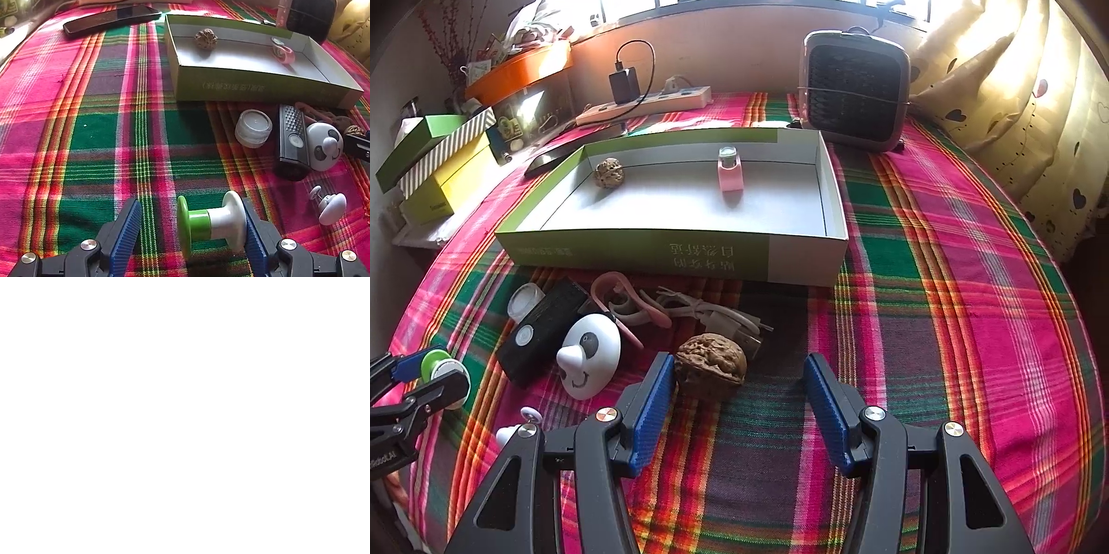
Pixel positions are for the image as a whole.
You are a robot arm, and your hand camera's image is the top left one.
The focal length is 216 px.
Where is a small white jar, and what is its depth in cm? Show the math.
Position in the image: (252, 128)
Edge pixels: (236, 122), (269, 135)
Size in the image = √((269 - 236)² + (135 - 122)²) = 35 px
Physical size ≈ 2.6 cm
Distance = focal length × physical size / size in the image = 216 × 2.6 / 35 = 16.0 cm
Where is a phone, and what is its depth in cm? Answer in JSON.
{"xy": [110, 19], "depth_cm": 27.9}
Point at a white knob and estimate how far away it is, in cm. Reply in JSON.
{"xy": [331, 206], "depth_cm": 11.7}
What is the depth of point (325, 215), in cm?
12.0
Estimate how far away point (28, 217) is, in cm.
10.8
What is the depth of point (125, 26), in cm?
28.6
